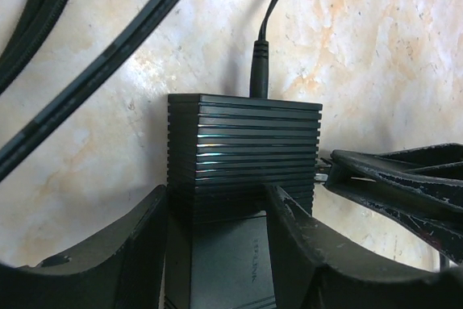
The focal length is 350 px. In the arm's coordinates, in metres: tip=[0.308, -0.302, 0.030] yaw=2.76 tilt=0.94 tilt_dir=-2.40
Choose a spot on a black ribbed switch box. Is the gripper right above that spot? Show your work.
Black ribbed switch box: at (242, 139)
Going straight down, the gripper lands at: (218, 195)
Gap right in the image ≈ 0.004 m
Gap up in the image ≈ 0.024 m
Image right, in the arm's axes = (cos(yaw), sin(yaw)) = (cos(2.76), sin(2.76)) = (-0.928, 0.372)
Image up, in the arm's axes = (-sin(yaw), cos(yaw)) = (-0.372, -0.928)
Move = gap right × image right + gap up × image up = 0.004 × (-0.928, 0.372) + 0.024 × (-0.372, -0.928) = (-0.013, -0.021) m
New position = tip + move = (0.308, -0.302) + (-0.013, -0.021) = (0.295, -0.323) m
Distance to move = √((-0.013)² + (-0.021)²) = 0.025 m
Lined up (within 0.02 m)? 0.025 ≥ 0.02, so no
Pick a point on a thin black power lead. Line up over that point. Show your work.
Thin black power lead: at (259, 81)
Going straight down, the gripper lands at: (218, 195)
Gap right in the image ≈ 0.021 m
Gap up in the image ≈ 0.049 m
Image right, in the arm's axes = (cos(yaw), sin(yaw)) = (cos(2.76), sin(2.76)) = (-0.928, 0.372)
Image up, in the arm's axes = (-sin(yaw), cos(yaw)) = (-0.372, -0.928)
Move = gap right × image right + gap up × image up = 0.021 × (-0.928, 0.372) + 0.049 × (-0.372, -0.928) = (-0.038, -0.038) m
New position = tip + move = (0.308, -0.302) + (-0.038, -0.038) = (0.270, -0.340) m
Distance to move = √((-0.038)² + (-0.038)²) = 0.054 m
Already lined up (within 0.02 m)? 0.054 ≥ 0.02, so no
